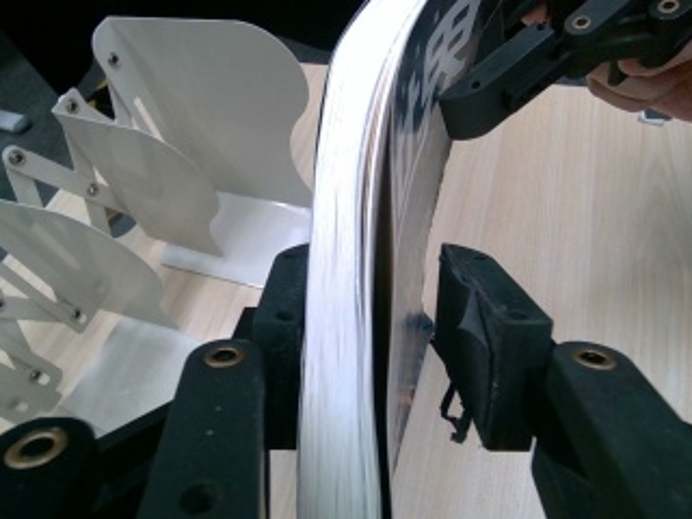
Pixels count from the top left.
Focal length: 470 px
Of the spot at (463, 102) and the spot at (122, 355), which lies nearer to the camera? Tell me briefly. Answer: The spot at (463, 102) is closer.
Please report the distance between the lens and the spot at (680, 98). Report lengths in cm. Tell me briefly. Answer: The depth is 21.6 cm.
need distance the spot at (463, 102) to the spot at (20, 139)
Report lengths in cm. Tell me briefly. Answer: That's roughly 197.9 cm.
